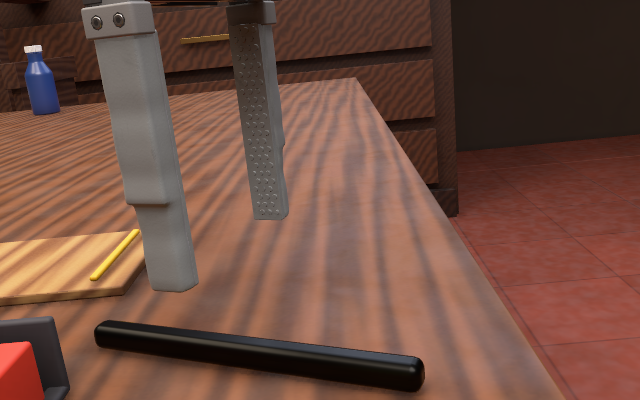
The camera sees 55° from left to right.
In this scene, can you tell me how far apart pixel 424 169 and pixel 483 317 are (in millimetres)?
2638

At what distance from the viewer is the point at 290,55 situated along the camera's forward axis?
2.78 m

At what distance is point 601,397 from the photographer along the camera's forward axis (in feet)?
5.02

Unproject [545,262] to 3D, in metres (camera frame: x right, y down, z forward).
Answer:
(0.866, 0.240, 2.359)

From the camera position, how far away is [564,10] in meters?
4.10

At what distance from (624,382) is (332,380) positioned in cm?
156.7

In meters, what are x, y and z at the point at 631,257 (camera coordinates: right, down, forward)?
(1.179, 0.218, 2.324)

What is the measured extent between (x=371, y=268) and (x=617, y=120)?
4.45 m

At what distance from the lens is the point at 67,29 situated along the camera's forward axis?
2751mm

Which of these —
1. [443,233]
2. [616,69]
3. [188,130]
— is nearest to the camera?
[443,233]

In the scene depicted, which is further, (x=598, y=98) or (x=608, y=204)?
(x=598, y=98)

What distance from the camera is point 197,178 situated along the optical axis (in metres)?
0.71

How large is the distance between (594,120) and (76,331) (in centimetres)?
449.8

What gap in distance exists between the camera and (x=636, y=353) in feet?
5.58

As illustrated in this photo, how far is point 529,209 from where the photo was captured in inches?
117.60

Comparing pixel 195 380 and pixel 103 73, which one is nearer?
pixel 103 73

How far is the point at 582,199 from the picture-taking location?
3.05 m

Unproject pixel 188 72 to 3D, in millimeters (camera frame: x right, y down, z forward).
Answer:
(-609, -591, 2845)

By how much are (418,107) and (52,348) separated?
2668 mm

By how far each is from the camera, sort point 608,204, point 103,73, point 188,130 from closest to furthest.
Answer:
point 103,73
point 188,130
point 608,204

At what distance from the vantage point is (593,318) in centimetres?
191.1

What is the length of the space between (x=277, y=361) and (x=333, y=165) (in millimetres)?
441

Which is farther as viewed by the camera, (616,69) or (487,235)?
(616,69)
